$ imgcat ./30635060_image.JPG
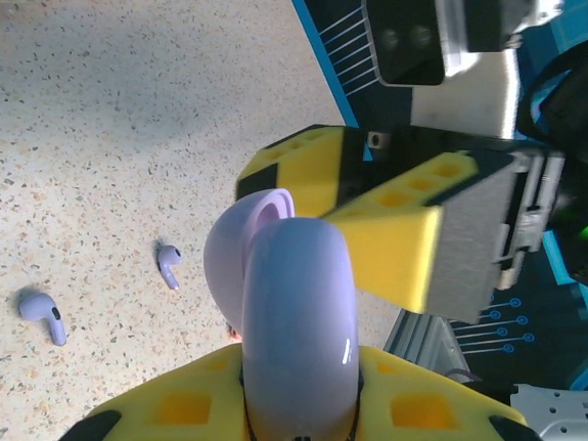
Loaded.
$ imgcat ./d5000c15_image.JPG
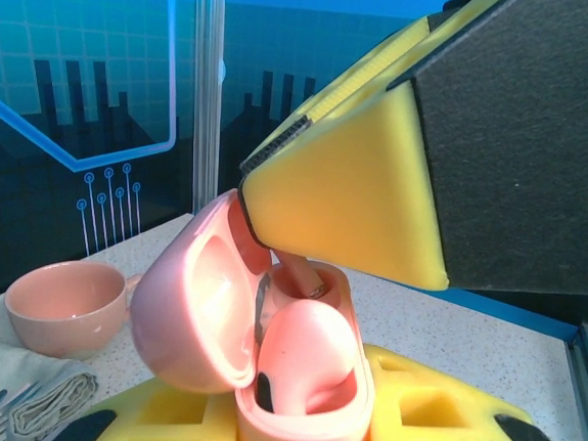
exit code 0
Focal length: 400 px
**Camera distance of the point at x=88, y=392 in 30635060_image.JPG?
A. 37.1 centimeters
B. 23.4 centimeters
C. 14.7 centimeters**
B

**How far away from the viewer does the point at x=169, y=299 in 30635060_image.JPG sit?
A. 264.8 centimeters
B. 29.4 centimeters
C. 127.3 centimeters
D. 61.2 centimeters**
B

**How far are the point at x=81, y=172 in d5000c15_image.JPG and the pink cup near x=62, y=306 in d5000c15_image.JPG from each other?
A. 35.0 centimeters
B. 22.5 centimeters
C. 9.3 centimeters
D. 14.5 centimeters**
B

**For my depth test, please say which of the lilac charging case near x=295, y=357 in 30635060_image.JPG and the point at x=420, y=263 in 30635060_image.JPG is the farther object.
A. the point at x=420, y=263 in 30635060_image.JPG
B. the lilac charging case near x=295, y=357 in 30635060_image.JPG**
A

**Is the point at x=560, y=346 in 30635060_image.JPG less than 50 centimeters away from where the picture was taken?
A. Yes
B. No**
B

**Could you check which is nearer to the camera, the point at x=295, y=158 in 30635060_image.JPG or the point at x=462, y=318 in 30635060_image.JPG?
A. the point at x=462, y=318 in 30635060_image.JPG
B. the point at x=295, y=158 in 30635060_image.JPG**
A

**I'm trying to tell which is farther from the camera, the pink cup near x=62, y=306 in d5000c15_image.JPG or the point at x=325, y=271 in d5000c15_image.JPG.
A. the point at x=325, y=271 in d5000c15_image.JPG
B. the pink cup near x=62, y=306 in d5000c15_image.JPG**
B

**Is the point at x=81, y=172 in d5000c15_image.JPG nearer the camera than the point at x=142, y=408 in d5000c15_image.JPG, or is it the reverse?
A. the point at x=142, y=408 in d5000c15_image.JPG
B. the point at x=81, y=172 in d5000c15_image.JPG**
A

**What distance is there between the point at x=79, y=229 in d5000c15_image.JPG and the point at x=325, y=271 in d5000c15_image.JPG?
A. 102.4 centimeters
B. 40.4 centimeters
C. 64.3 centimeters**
C

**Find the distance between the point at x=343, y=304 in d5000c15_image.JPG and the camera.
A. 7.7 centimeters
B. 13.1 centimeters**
A

